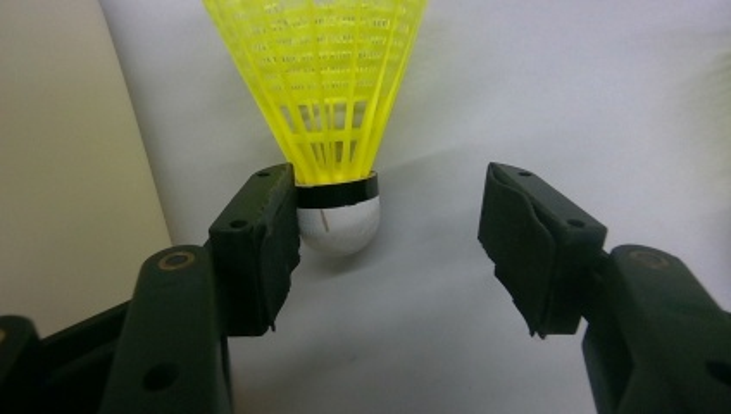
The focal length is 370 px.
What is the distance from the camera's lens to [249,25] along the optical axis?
0.08 metres

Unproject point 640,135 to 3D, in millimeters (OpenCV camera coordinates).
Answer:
(88, -23, 118)

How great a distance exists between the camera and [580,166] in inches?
4.69

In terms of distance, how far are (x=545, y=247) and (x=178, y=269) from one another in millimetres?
70

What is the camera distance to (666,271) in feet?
0.21

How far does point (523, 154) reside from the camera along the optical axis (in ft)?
0.40

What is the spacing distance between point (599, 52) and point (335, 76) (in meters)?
0.09

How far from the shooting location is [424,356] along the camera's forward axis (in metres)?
0.12

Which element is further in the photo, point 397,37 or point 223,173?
point 223,173

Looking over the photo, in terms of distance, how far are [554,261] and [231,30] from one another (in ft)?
0.27

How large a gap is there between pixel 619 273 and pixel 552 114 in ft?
0.23

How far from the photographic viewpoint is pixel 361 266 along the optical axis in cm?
12.3

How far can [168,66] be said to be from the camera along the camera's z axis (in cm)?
13.0

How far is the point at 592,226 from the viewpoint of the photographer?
0.231 feet

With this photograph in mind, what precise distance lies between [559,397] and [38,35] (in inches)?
8.46

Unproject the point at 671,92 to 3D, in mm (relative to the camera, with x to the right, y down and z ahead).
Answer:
(98, -36, 118)

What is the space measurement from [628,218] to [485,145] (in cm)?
5.0

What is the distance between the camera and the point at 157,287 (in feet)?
0.21

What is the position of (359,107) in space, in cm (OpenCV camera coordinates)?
(-0.1, -2.3, 8.9)

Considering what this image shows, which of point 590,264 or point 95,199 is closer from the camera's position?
point 590,264

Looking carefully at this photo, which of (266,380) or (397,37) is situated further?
(266,380)
